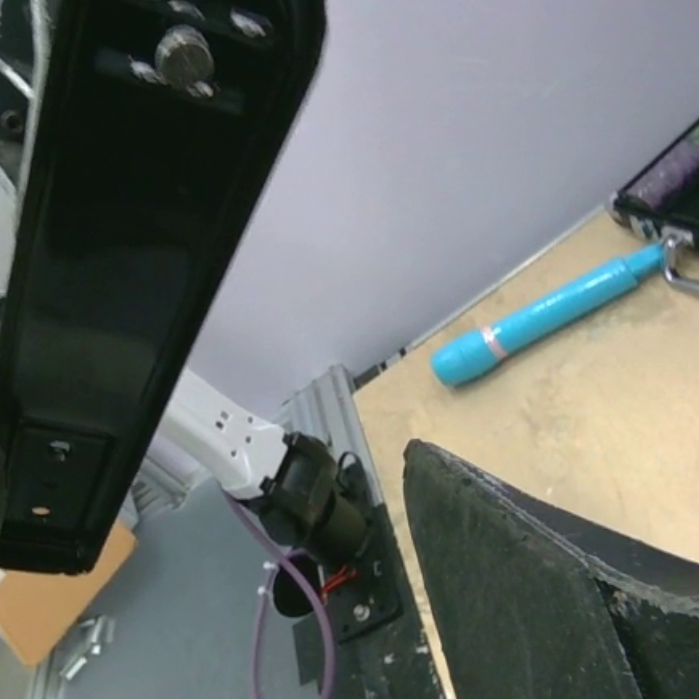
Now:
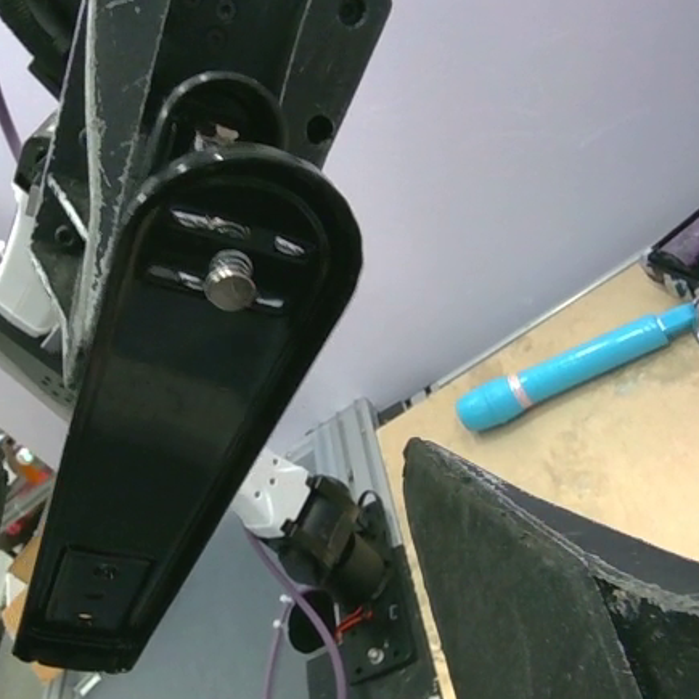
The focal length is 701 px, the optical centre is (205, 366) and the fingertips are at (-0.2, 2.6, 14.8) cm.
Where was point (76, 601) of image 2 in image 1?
[31, 492]
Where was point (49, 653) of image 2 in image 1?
[8, 558]
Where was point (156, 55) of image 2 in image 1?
out of view
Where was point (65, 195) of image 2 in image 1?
[10, 68]
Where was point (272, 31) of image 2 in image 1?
out of view
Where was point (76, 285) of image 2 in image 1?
[24, 148]
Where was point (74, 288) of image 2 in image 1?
[22, 154]
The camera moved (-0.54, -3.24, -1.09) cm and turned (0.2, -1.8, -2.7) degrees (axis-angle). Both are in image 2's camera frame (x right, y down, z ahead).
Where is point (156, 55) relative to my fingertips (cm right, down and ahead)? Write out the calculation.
Match in image 1: out of view, so can't triangulate
Estimated depth ~ 17.2 cm
Right of the camera = (x - centre x) * depth / focal length = (156 - 205) * 17.2 / 701 = -1.2 cm
Down from the camera = (y - centre y) * depth / focal length = (55 - 366) * 17.2 / 701 = -7.6 cm
From the fingertips = (right, down, depth) - fingertips = (-1.2, -7.6, 17.2) - (-0.2, 2.6, 14.8) = (-1.0, -10.2, 2.4) cm
Between the fingers? no
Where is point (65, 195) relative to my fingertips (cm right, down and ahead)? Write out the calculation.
Match in image 1: (10, 68)
Lens distortion: small
Without the rotation = (10, 68) rotated by (-0.2, 1.8, 2.7) degrees = (48, 65)
Disparity in y = 65 - 195 = -130 px
Pixels from centre = 65 - 366 = -301 px
Depth = (focal length * move down - pixels from centre * move ahead) / disparity = (701 * (-3.24) - (-301) * (-1.09)) / (-130) = (-2271.24 - 328.09) / (-130) = -2599.33 / (-130) = 20.0 cm
Right of the camera = (x - centre x) * depth / focal length = (65 - 205) * 20.0 / 701 = -4.0 cm
Down from the camera = (y - centre y) * depth / focal length = (195 - 366) * 20.0 / 701 = -4.9 cm
From the fingertips = (right, down, depth) - fingertips = (-4.0, -4.9, 20.0) - (-0.2, 2.6, 14.8) = (-3.8, -7.5, 5.2) cm
Between the fingers? no
